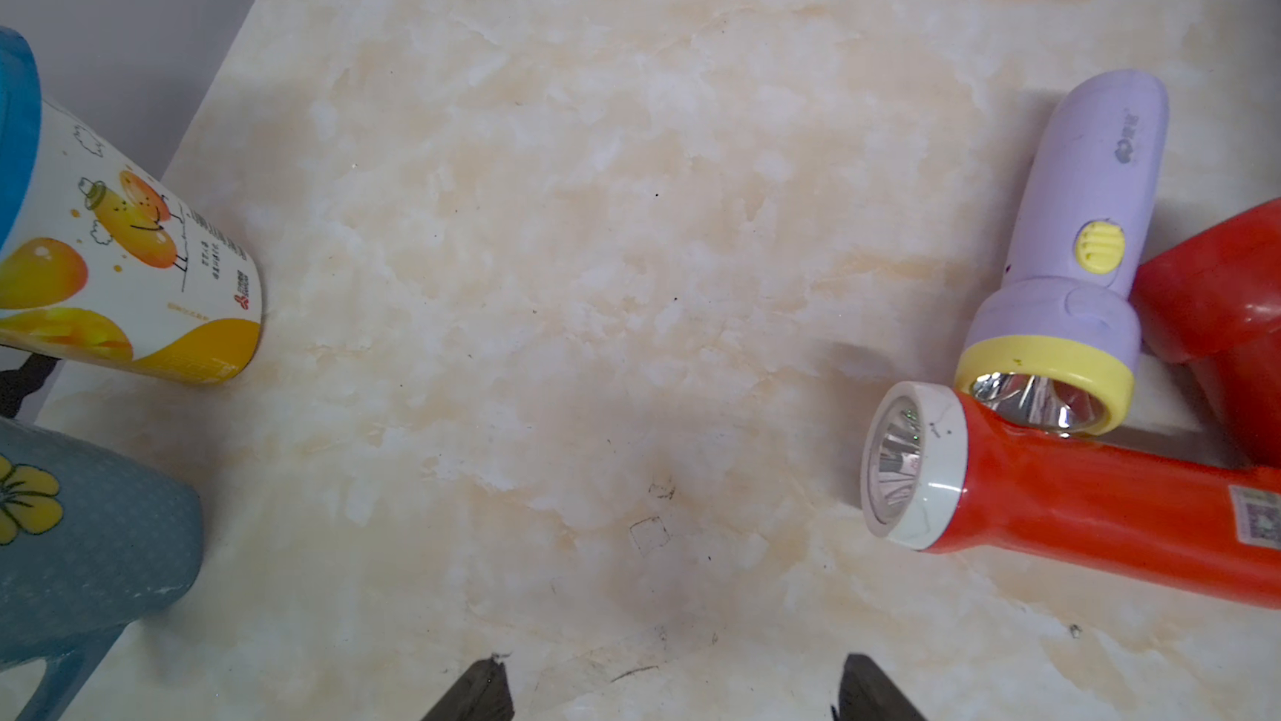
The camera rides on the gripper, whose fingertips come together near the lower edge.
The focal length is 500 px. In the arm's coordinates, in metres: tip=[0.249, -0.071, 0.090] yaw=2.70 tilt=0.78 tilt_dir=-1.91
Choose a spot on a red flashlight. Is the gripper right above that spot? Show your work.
Red flashlight: at (1239, 295)
Going straight down, the gripper lands at: (684, 641)
Error right in the picture ≈ 0.167 m
Error up in the picture ≈ 0.094 m
Picture right, in the arm's axes = (cos(yaw), sin(yaw)) = (cos(2.70), sin(2.70)) = (-0.904, 0.427)
Picture up, in the arm's axes = (-sin(yaw), cos(yaw)) = (-0.427, -0.904)
Move = error right · picture right + error up · picture up = 0.167 · (-0.904, 0.427) + 0.094 · (-0.427, -0.904) = (-0.191, -0.014) m
New position = tip + move = (0.249, -0.071) + (-0.191, -0.014) = (0.058, -0.085) m
Distance to move = √((-0.191)² + (-0.014)²) = 0.192 m
Lined up (within 0.02 m)? 0.192 ≥ 0.02, so no
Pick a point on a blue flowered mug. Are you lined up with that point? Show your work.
Blue flowered mug: at (71, 530)
Going straight down, the gripper lands at: (684, 641)
Error right in the picture ≈ -0.182 m
Error up in the picture ≈ 0.032 m
Picture right, in the arm's axes = (cos(yaw), sin(yaw)) = (cos(2.70), sin(2.70)) = (-0.904, 0.427)
Picture up, in the arm's axes = (-sin(yaw), cos(yaw)) = (-0.427, -0.904)
Move = error right · picture right + error up · picture up = -0.182 · (-0.904, 0.427) + 0.032 · (-0.427, -0.904) = (0.151, -0.107) m
New position = tip + move = (0.249, -0.071) + (0.151, -0.107) = (0.400, -0.178) m
Distance to move = √(0.151² + (-0.107)²) = 0.185 m
Lined up (within 0.02 m)? 0.185 ≥ 0.02, so no
